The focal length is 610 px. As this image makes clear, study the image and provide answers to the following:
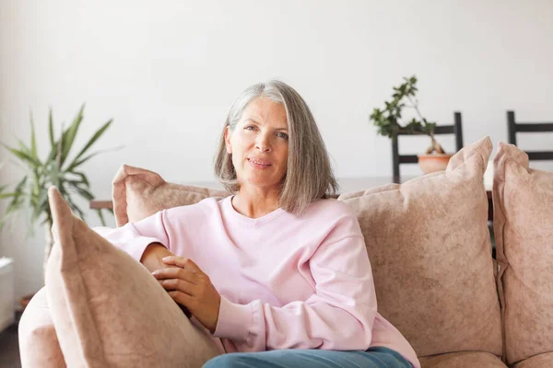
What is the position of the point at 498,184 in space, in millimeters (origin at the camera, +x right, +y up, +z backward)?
(596, -1, -1650)

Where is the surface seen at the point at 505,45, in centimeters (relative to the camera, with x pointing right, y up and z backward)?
(137, 83, -368)

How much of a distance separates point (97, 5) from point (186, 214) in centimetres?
245

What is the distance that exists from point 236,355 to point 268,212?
53 cm

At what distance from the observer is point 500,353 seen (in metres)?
1.62

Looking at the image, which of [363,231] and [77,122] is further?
[77,122]

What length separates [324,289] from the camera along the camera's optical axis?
1.32 m

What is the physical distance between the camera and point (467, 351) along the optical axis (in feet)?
5.19

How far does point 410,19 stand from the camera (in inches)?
143

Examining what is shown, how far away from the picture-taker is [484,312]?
1583mm

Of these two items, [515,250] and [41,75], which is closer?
[515,250]

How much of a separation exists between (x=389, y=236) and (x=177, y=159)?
223cm

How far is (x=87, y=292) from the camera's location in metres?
0.99

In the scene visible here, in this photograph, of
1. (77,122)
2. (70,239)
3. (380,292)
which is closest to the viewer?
(70,239)

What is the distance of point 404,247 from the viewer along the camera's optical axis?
1.57 meters

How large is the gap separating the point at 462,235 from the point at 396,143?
1725mm

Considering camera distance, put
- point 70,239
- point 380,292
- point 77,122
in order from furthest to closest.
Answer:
point 77,122 → point 380,292 → point 70,239

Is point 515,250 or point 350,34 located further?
point 350,34

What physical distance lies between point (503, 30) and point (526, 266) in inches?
97.3

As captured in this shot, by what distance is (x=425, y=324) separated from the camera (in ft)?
5.14

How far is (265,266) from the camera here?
1.42 metres

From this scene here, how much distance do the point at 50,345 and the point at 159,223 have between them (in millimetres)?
439

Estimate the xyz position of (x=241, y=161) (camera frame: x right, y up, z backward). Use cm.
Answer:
(-9, 6, -150)
